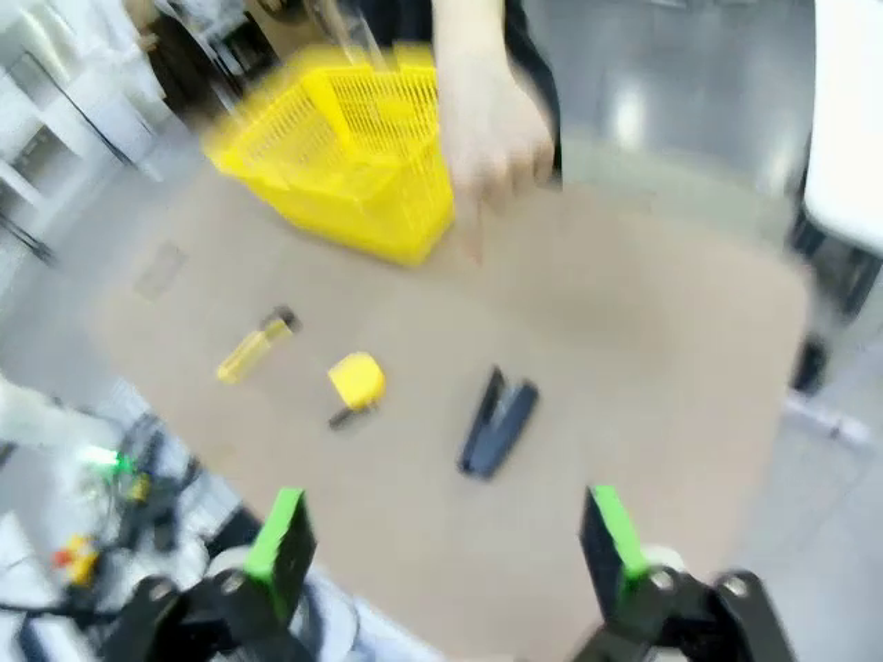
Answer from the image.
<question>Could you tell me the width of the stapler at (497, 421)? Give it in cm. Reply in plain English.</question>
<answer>For the stapler at (497, 421), the width is 4.9 cm.</answer>
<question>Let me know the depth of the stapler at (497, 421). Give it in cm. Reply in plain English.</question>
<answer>The z-distance from the camera to the stapler at (497, 421) is 51.3 cm.</answer>
